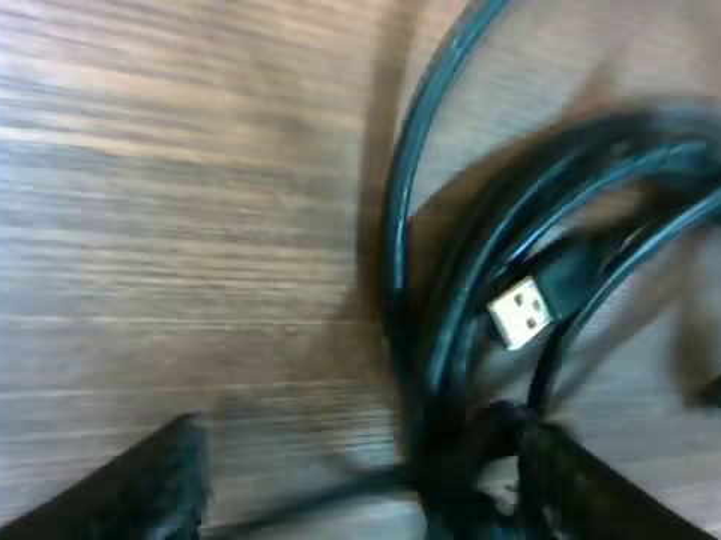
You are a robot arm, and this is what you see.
The point at (332, 78) — depth?

I'd say 3.9 inches.

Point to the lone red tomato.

I don't see any lone red tomato in this image.

Is it the case that the point at (260, 393) is closer to the camera than the point at (44, 242)?

No.

Find out if the silver USB plug is farther than 10 inches from the camera

No.

